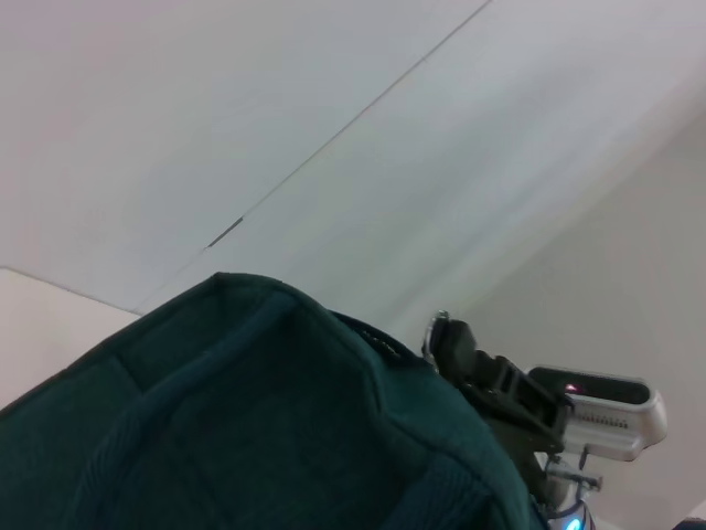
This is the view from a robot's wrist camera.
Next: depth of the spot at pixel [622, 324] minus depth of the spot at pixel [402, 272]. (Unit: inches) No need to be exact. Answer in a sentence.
Subtracting the depth of the spot at pixel [402, 272] from that of the spot at pixel [622, 324] gives 21 inches.
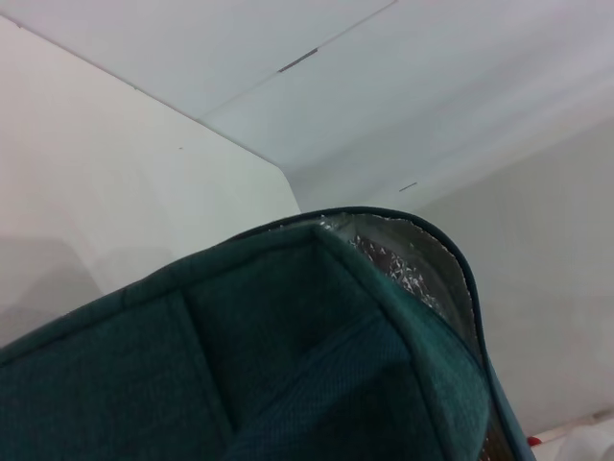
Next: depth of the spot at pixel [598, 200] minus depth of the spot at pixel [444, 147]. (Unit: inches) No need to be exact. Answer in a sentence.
Subtracting the depth of the spot at pixel [444, 147] from that of the spot at pixel [598, 200] gives 17 inches.
